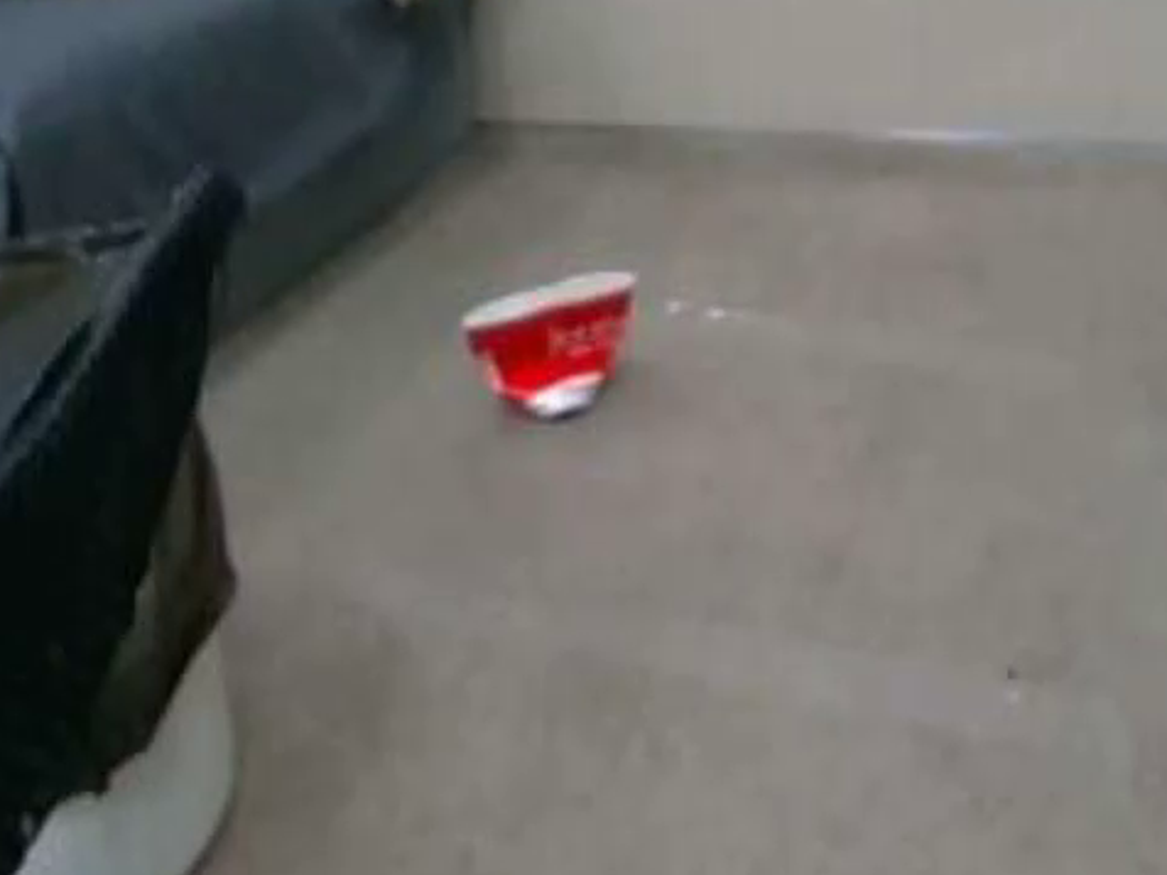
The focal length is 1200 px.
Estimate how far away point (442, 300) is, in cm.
130.5
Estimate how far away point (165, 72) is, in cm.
115.2
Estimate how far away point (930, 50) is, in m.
1.48
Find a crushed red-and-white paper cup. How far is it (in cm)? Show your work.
Pixel: (545, 344)
Opposite edges: (484, 370), (626, 331)
Apparent size = sqrt((626 - 484)^2 + (370 - 331)^2) = 147 px
Physical size ≈ 13.3 cm
Distance from the camera = focal length * physical size / apparent size = 1200 * 13.3 / 147 = 108.6 cm
